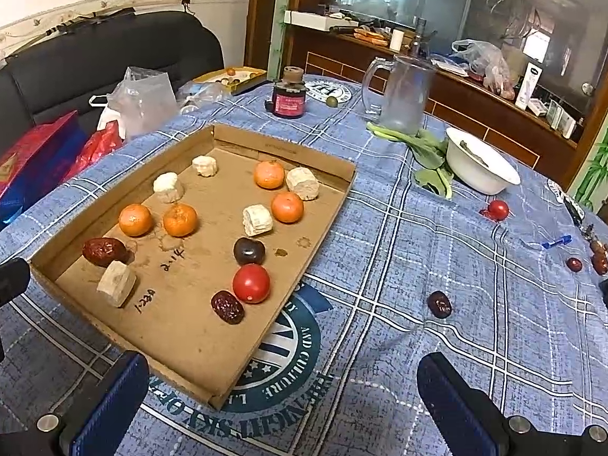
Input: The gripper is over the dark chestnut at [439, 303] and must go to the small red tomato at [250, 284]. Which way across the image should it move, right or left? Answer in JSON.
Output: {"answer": "left"}
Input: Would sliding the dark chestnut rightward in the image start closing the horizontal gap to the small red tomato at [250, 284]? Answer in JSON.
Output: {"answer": "no"}
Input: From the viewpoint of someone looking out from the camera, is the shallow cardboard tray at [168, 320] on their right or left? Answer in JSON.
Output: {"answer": "left"}
